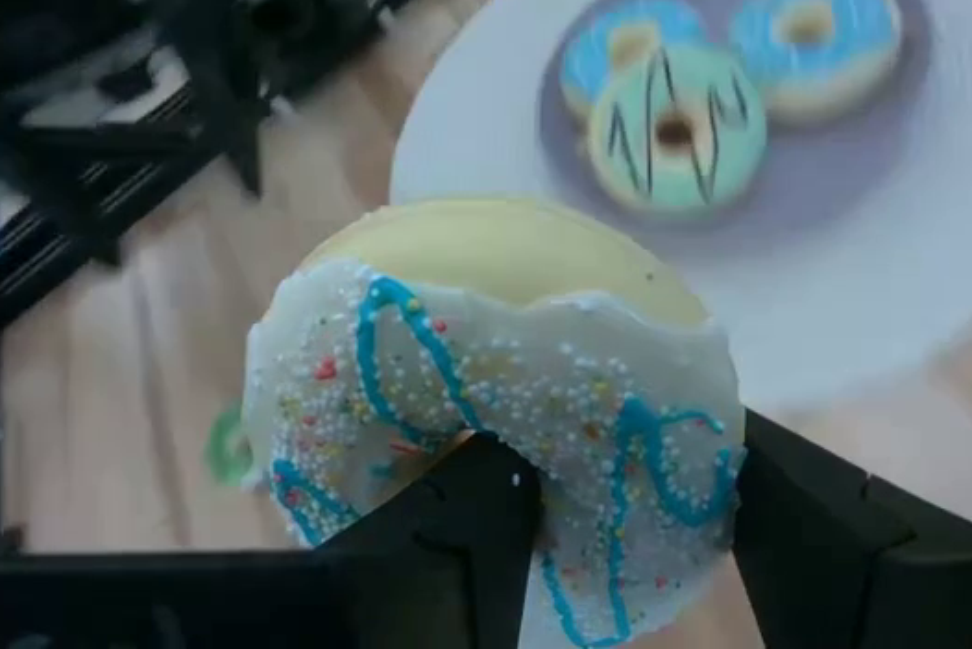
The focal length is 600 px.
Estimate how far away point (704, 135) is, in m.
0.281
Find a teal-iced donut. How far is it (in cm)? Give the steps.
Pixel: (679, 119)
Edge pixels: (602, 185), (754, 87)
Span in pixels = sqrt((754 - 602)**2 + (185 - 87)**2) = 181 px
True span ~ 8.6 cm
Depth = focal length * true span / span in pixels = 600 * 8.6 / 181 = 28.5 cm
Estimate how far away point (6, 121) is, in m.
0.244
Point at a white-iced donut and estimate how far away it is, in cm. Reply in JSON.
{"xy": [481, 315], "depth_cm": 7.7}
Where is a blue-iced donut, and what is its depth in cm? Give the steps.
Pixel: (814, 30)
Edge pixels: (740, 53), (897, 53)
Span in pixels = 897 - 740 = 157 px
True span ~ 7.2 cm
Depth = focal length * true span / span in pixels = 600 * 7.2 / 157 = 27.5 cm
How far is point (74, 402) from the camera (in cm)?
42.7
